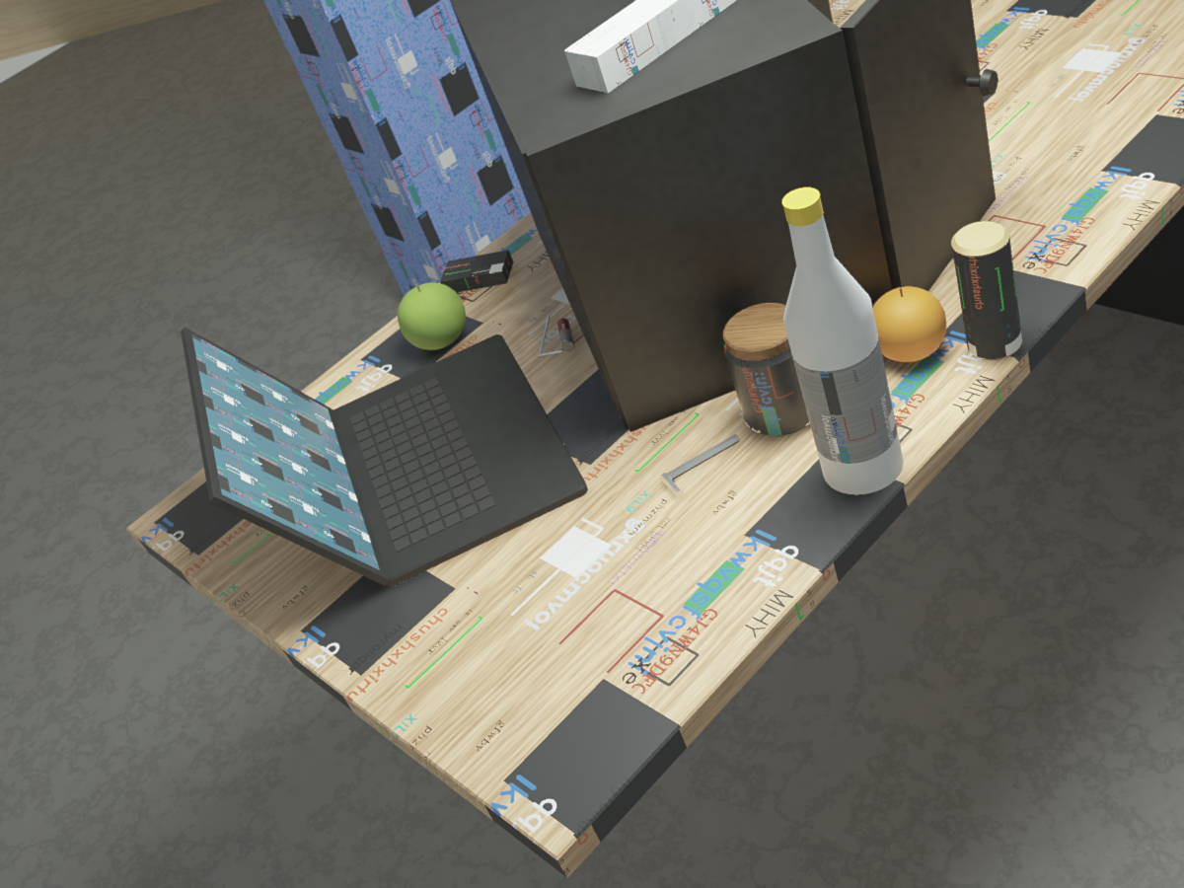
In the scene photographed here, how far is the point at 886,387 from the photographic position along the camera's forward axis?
119.3 cm

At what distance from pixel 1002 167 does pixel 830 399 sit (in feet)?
1.844

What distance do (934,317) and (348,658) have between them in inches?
25.98

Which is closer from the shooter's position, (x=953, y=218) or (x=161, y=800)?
(x=953, y=218)

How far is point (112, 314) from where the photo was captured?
3453mm

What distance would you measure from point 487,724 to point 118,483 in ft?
6.296

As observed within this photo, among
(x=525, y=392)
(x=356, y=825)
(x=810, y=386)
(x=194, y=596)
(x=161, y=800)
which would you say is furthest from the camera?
(x=194, y=596)

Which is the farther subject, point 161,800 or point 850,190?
point 161,800

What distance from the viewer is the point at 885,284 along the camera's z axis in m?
1.378

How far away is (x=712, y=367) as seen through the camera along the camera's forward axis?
138.8cm

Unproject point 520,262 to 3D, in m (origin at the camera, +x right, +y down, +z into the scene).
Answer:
(-0.093, -0.235, 1.738)

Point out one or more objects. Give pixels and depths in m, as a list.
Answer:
- laptop (382, 458): 1.487 m
- can (987, 290): 1.268 m

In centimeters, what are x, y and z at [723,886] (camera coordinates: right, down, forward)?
(16.9, 56.9, 172.3)

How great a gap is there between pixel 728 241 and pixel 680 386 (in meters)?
0.168

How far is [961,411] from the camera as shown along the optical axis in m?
1.286

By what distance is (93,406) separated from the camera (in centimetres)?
313.0

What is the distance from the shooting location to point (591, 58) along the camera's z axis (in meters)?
1.235

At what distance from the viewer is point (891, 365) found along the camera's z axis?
4.485 feet
